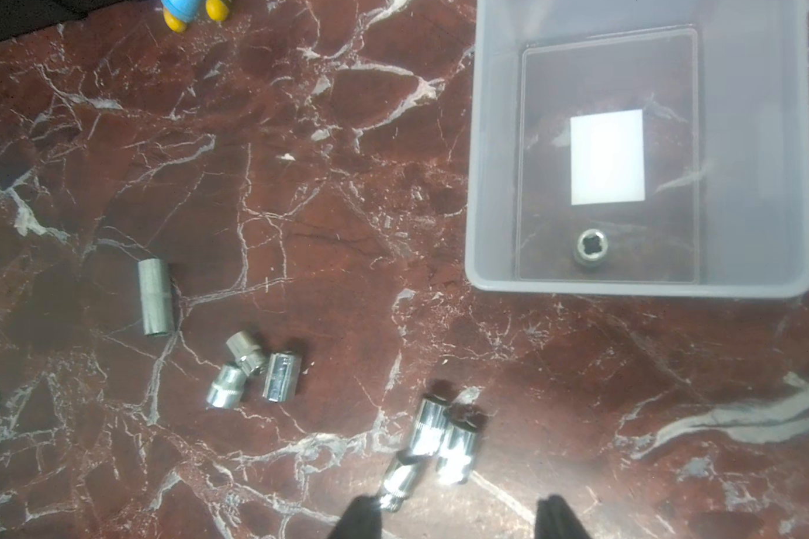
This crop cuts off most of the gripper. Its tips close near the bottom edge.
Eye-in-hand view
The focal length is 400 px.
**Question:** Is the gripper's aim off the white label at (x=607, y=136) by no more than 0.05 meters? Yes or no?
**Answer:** no

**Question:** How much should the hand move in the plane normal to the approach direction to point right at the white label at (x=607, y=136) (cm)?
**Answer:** You'd move 7.8 centimeters right and 6.3 centimeters up.

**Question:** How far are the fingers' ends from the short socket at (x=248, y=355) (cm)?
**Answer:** Distance is 19.1 centimeters.

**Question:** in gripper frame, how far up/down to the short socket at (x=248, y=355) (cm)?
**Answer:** It's 5.1 centimeters down.

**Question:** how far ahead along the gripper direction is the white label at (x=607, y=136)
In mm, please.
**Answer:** Around 157 millimeters to go.

